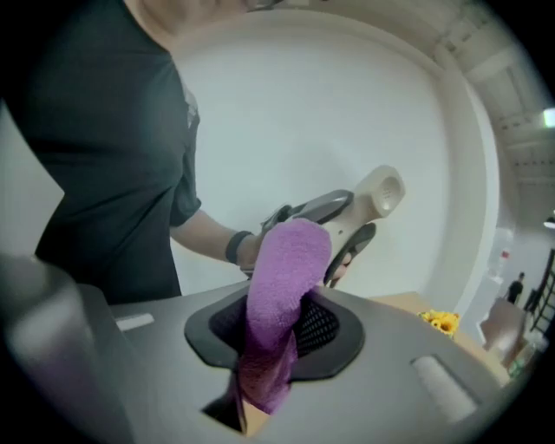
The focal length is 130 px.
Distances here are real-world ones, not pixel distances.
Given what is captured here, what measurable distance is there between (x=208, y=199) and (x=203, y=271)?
0.39 m

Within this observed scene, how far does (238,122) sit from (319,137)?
39.7 cm

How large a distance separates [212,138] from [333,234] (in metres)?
0.73

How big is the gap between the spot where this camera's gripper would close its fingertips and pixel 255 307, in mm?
32

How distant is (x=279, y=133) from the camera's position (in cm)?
54.3

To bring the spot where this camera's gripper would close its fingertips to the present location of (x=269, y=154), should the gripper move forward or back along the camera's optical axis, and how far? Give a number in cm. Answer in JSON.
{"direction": "forward", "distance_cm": 45.5}

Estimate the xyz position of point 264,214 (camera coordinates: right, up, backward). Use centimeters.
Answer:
(-6.5, 2.1, -59.9)

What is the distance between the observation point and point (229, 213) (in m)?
0.61

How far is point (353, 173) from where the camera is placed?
0.54 metres

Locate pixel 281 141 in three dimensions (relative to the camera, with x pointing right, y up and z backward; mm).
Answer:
(15, 353, -548)

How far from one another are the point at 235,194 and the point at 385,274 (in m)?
0.93

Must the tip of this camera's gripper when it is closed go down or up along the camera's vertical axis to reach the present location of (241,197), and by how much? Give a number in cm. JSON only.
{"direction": "up", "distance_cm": 15.6}

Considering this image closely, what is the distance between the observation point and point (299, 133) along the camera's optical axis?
0.53 m

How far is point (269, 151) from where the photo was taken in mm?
559

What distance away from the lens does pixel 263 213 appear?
600 mm

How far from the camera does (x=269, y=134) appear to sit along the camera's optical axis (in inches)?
21.58

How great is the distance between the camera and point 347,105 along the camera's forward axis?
484mm

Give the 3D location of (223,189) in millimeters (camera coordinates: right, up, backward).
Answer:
(-266, 144, -601)

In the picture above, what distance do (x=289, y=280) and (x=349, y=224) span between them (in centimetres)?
10.0

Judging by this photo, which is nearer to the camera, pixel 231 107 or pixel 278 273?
pixel 278 273

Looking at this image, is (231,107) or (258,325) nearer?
(258,325)

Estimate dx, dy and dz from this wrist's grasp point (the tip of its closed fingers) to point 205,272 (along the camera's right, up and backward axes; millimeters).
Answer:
(-386, -239, -527)

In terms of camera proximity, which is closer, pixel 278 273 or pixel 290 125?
pixel 278 273

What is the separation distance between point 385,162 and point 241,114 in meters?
0.76

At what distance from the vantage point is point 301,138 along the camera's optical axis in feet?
1.76
